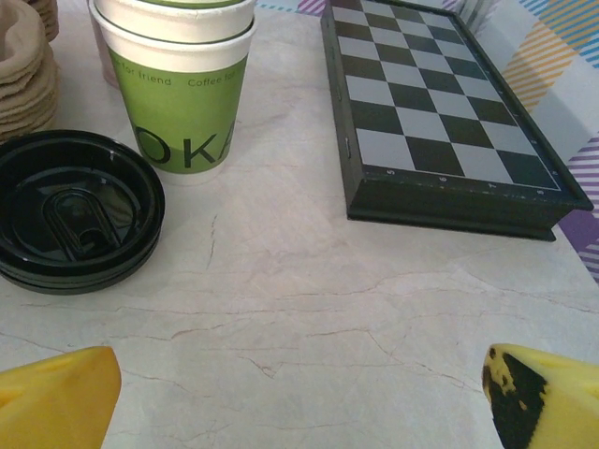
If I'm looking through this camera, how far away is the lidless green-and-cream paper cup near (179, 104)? Roughly 8.2 in.
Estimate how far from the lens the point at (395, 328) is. Roughly 9.0 in.
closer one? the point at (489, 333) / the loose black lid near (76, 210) The loose black lid near (76, 210).
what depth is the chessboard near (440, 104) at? Roughly 13.1 in.
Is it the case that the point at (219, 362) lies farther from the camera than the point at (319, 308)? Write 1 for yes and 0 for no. 0
